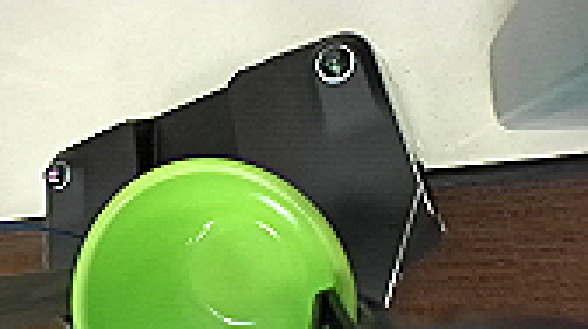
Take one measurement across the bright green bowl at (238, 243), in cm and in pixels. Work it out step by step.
Real size ≈ 12.2 cm
Opposite edges: (85, 243), (337, 243)
Size in the image = 337 - 85 = 252 px
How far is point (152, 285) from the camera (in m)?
0.162
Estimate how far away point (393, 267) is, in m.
0.357
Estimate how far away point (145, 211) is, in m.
0.160
